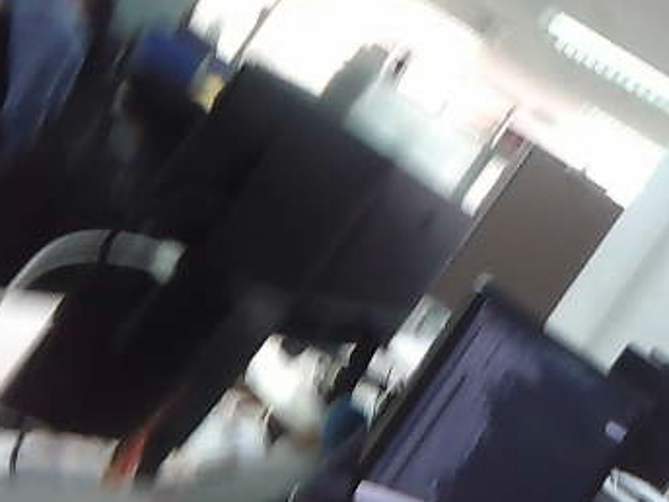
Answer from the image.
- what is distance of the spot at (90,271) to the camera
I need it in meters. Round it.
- Roughly 1.04 metres
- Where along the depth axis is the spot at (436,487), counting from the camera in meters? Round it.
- Roughly 1.38 metres
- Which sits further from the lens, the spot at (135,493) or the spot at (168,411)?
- The spot at (168,411)
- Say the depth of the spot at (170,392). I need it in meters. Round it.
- Roughly 1.11 metres
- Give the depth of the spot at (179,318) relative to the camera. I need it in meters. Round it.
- Roughly 1.08 metres
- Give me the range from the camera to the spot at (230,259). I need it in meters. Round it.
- Roughly 1.09 metres
